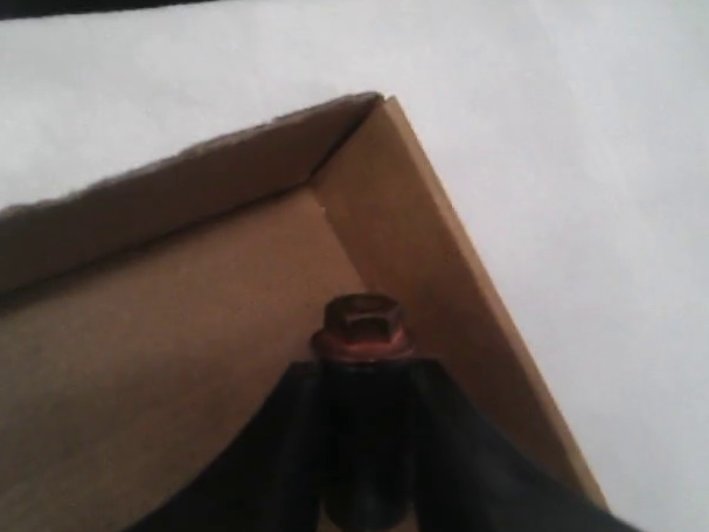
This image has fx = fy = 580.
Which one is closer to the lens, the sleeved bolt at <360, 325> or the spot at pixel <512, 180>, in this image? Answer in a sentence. The sleeved bolt at <360, 325> and the spot at pixel <512, 180> differ in depth, and the closer of them is the sleeved bolt at <360, 325>.
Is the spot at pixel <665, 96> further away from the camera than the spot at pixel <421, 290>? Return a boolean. true
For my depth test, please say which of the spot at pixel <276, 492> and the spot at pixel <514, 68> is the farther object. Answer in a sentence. Between the spot at pixel <276, 492> and the spot at pixel <514, 68>, the one lying at greater depth is the spot at pixel <514, 68>.
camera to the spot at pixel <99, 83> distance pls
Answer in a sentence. The spot at pixel <99, 83> sits 0.159 m from the camera.
